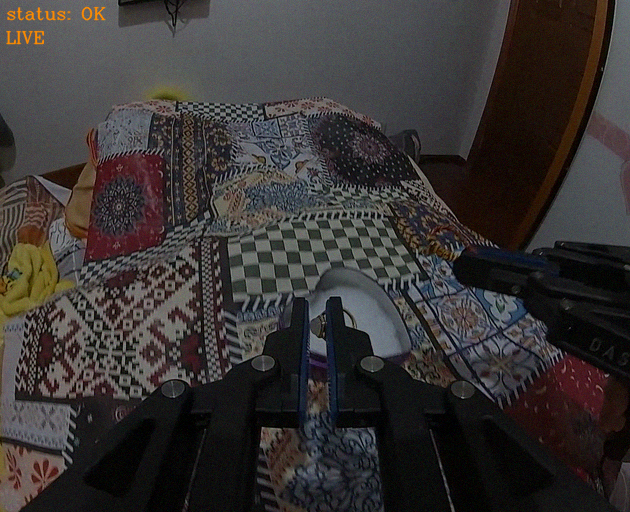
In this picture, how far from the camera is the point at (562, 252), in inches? About 4.8 inches.
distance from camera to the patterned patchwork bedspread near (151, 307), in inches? About 8.8 inches.
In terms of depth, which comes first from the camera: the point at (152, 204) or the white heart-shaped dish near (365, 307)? The white heart-shaped dish near (365, 307).
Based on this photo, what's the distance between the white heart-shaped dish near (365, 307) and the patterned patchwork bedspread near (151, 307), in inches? About 7.2 inches.
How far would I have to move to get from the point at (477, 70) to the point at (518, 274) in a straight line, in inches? About 84.7 inches.
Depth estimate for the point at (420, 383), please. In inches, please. About 2.9 inches.
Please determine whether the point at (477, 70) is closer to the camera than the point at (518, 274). No.
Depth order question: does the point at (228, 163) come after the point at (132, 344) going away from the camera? Yes.
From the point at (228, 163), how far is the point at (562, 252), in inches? About 20.4 inches.
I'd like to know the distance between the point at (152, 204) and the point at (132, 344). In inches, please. About 12.9 inches.
